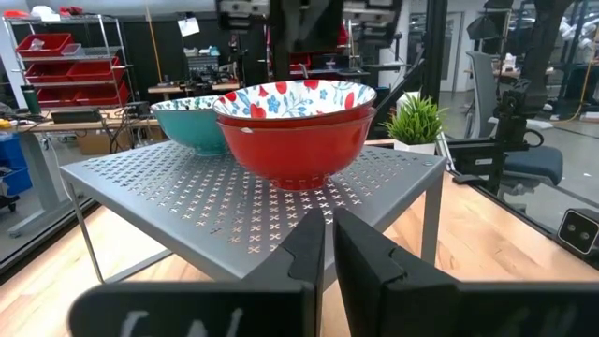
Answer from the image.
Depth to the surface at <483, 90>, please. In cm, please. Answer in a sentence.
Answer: In this image, the depth of the surface at <483, 90> is roughly 152.1 centimeters.
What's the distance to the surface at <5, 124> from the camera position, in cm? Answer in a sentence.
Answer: The estimated depth of the surface at <5, 124> from the camera is 191.4 centimeters.
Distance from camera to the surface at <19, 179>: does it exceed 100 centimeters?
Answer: Yes
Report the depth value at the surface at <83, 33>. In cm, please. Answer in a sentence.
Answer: The z-distance from the camera to the surface at <83, 33> is 421.4 centimeters.
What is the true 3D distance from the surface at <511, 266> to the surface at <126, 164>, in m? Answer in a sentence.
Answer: The straight-line distance between the surface at <511, 266> and the surface at <126, 164> is 0.456 meters.
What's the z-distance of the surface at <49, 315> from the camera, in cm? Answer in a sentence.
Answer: The z-distance from the camera to the surface at <49, 315> is 32.7 centimeters.
